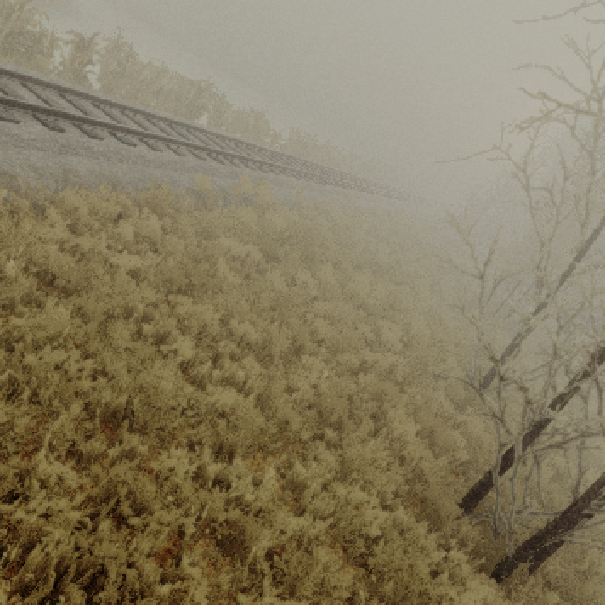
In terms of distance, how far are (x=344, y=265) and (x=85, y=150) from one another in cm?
689

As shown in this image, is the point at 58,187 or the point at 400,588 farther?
the point at 58,187

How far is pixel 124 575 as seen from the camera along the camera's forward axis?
4.16m

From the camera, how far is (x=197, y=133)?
17.1m

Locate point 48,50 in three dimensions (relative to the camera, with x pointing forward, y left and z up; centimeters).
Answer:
(1431, 676, 678)

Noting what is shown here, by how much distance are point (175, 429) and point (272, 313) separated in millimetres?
3499

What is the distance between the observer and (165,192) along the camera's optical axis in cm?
1002

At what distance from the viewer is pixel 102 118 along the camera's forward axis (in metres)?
12.2

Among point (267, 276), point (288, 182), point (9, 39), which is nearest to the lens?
point (267, 276)

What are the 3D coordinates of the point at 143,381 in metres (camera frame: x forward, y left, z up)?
(5.50, 1.56, -0.76)

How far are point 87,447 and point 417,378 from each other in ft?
21.9

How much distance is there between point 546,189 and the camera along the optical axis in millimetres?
11841

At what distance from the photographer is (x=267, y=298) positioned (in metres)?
9.07

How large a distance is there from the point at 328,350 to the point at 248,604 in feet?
18.9

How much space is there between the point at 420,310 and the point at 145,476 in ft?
38.6

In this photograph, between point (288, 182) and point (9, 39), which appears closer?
point (9, 39)

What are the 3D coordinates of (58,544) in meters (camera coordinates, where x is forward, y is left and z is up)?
(3.90, 1.66, -1.64)

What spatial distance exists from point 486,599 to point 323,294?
638 centimetres

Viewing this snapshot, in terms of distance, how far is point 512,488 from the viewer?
20.1 feet

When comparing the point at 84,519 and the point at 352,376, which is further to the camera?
the point at 352,376

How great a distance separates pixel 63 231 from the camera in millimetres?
7514

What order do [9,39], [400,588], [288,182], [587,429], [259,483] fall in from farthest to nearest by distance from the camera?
1. [288,182]
2. [9,39]
3. [587,429]
4. [259,483]
5. [400,588]

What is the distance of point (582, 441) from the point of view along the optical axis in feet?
22.8
